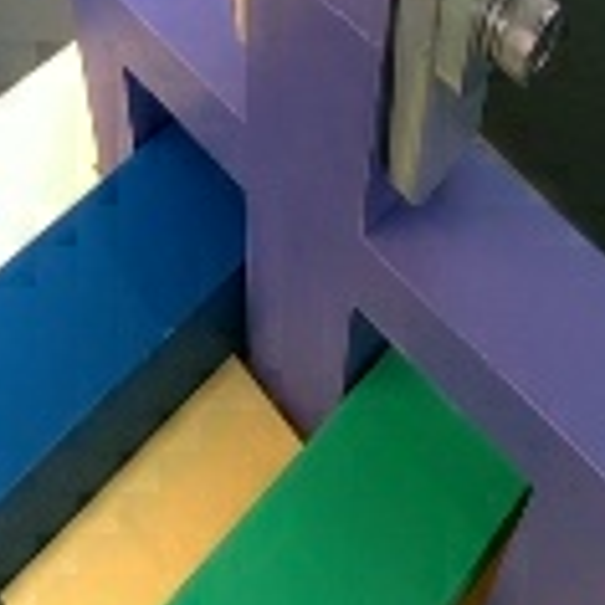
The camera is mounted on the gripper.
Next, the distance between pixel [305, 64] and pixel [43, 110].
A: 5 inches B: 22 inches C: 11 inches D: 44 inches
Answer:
A
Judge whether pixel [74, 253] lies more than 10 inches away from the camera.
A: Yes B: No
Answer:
B
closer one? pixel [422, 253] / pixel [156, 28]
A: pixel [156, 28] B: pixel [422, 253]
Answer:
B
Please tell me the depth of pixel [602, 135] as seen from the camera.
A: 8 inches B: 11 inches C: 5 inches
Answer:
B
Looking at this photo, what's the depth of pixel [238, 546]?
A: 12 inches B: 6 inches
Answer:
B
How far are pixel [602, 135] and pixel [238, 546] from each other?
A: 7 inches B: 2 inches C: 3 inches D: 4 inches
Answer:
A
